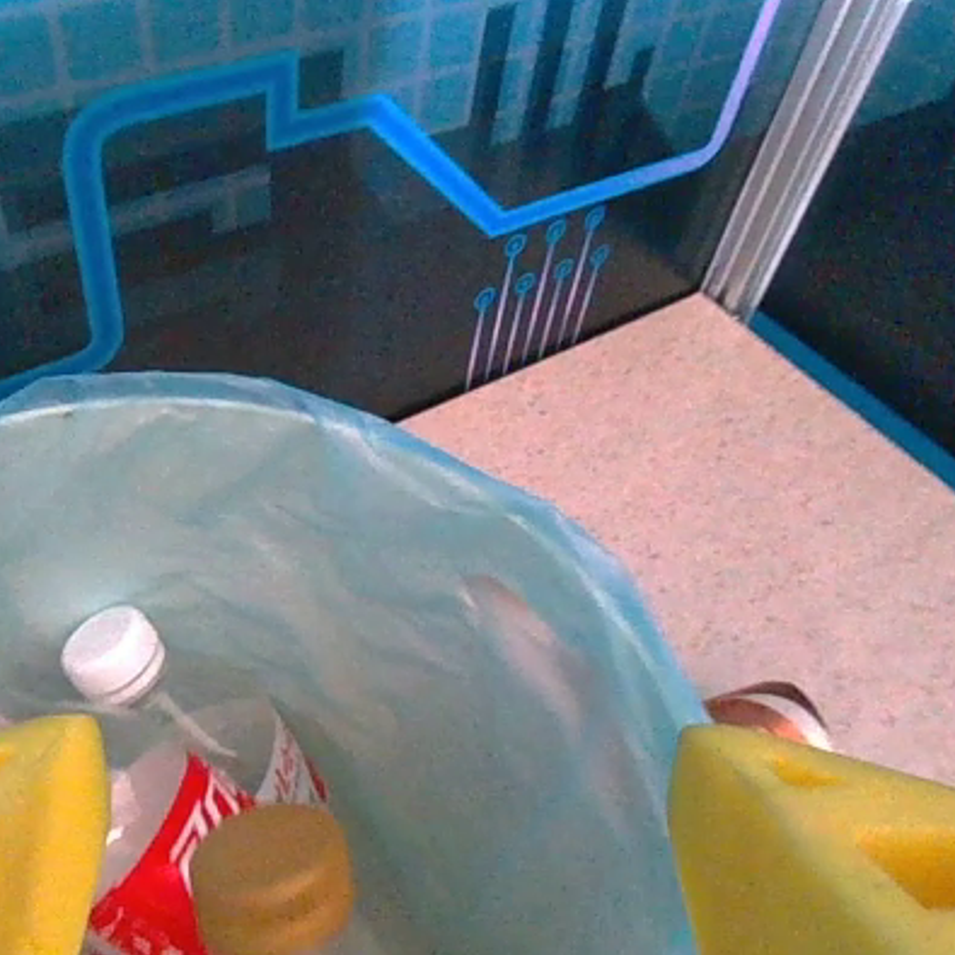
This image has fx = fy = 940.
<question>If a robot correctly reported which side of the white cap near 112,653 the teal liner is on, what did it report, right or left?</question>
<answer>right</answer>
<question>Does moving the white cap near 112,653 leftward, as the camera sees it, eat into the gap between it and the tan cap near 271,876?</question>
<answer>no</answer>
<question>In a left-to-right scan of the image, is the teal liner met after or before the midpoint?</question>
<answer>before</answer>
